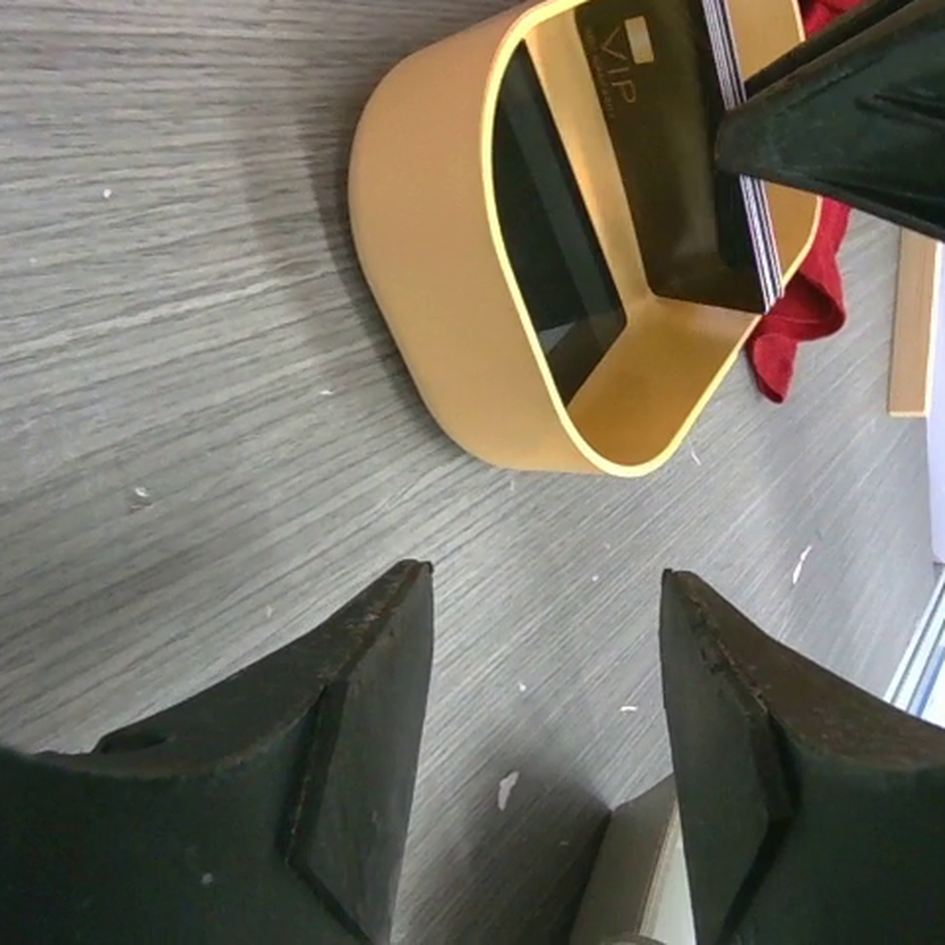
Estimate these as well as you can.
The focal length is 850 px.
Question: Left/right offset of the black VIP credit card at pixel column 658, row 44 with respect to the end effector?
Answer: Something like 27 mm right.

Question: How far to go forward till I'm level with the black VIP credit card at pixel column 658, row 44?
Answer: I'd say 133 mm.

